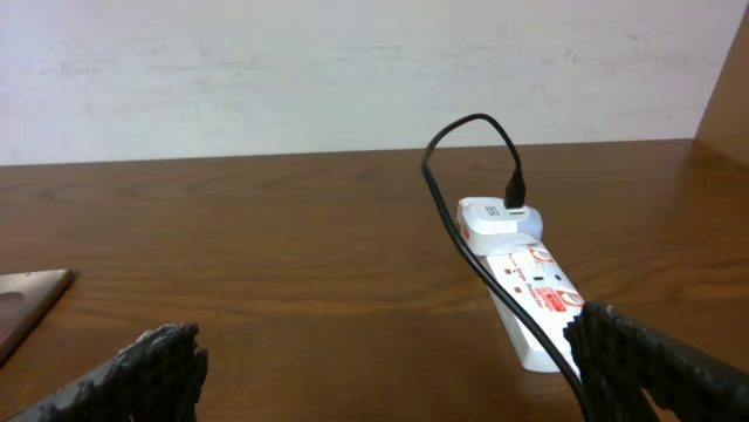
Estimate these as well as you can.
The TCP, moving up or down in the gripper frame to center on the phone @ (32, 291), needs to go 13.9 centimetres down.
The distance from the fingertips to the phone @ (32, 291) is 39.9 centimetres.
